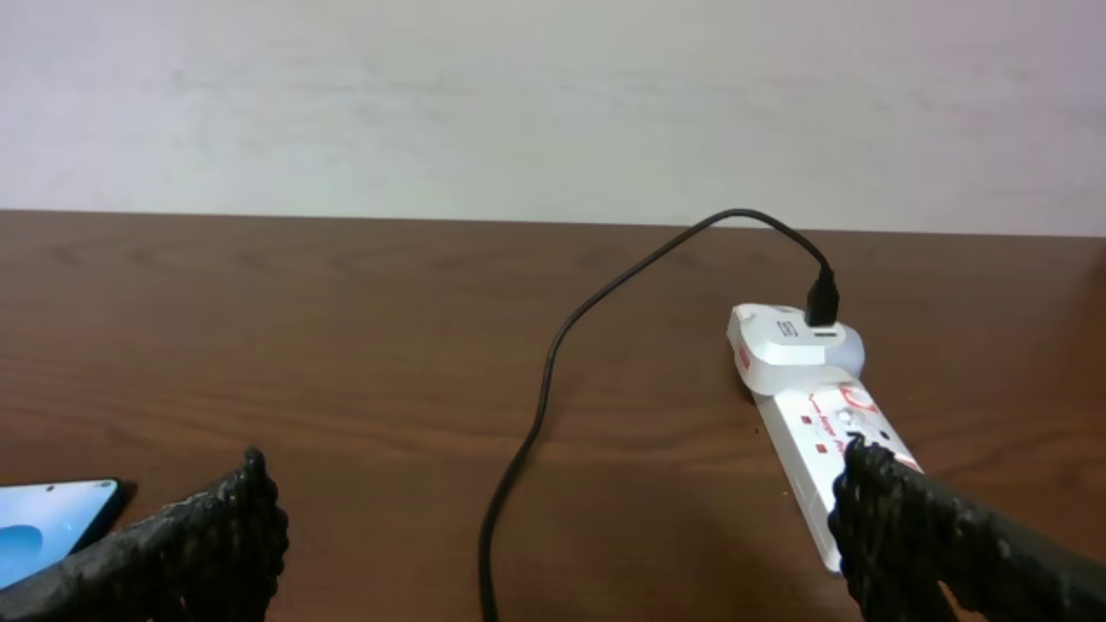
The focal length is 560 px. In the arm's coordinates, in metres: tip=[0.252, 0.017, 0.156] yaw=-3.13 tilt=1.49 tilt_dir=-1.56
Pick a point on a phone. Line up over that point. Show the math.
Phone: at (59, 515)
Going straight down, the gripper lands: below the image
Gap right in the image ≈ -0.251 m
Gap up in the image ≈ 0.127 m
Image right, in the arm's axes = (cos(yaw), sin(yaw)) = (cos(-3.13), sin(-3.13)) = (-1.000, -0.012)
Image up, in the arm's axes = (-sin(yaw), cos(yaw)) = (0.012, -1.000)
Move = gap right * image right + gap up * image up = -0.251 * (-1.000, -0.012) + 0.127 * (0.012, -1.000) = (0.253, -0.124) m
Goal = tip + move = (0.252, 0.017) + (0.253, -0.124) = (0.505, -0.107) m
Length of the move = sqrt(0.253^2 + (-0.124)^2) = 0.282 m
Already lined up (within 0.02 m)? 0.282 >= 0.02, so no
